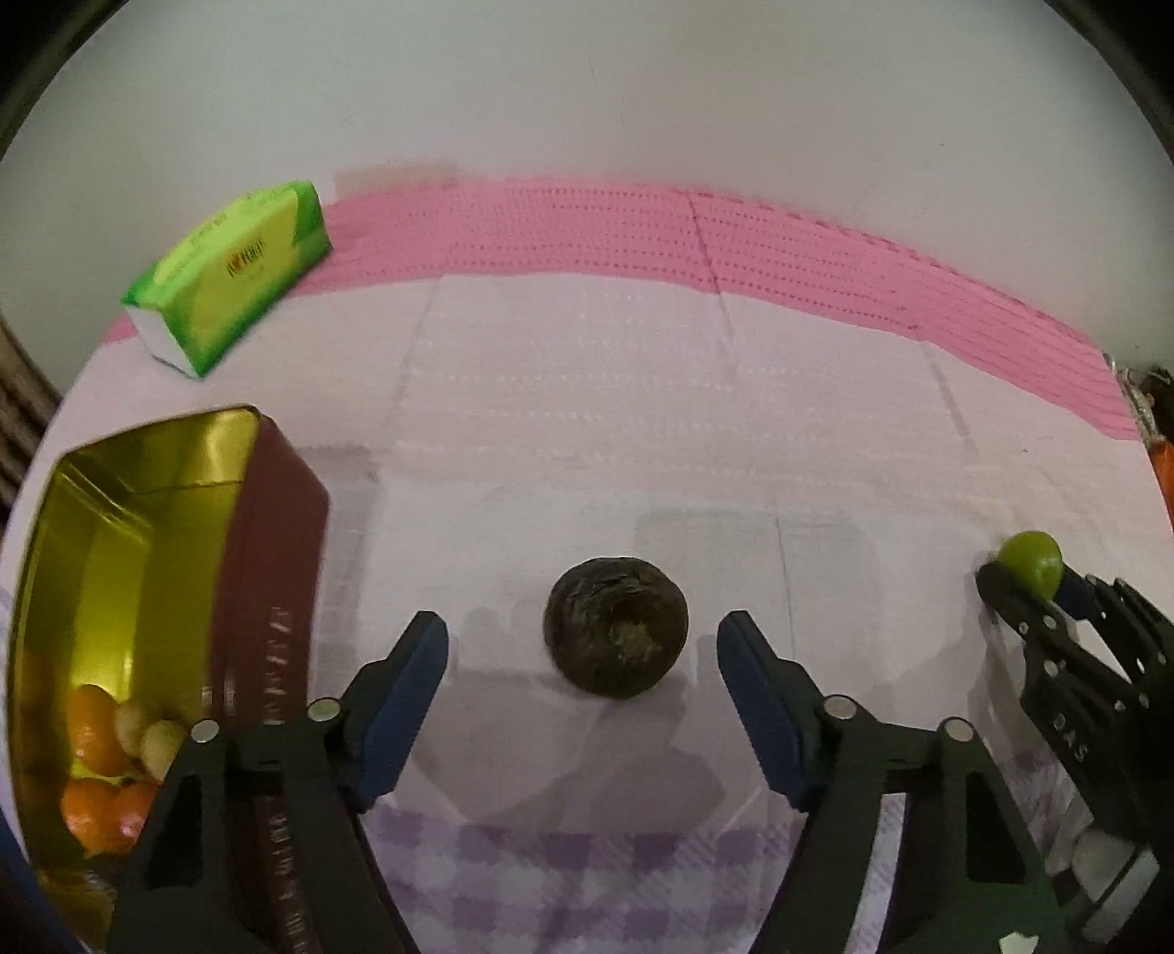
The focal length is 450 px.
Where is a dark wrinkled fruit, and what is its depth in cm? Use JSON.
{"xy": [616, 625], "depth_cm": 11.3}
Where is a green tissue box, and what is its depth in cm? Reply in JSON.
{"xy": [232, 274], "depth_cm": 17.9}
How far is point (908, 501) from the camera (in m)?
0.16
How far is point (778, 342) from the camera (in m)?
0.20
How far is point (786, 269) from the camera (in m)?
0.24
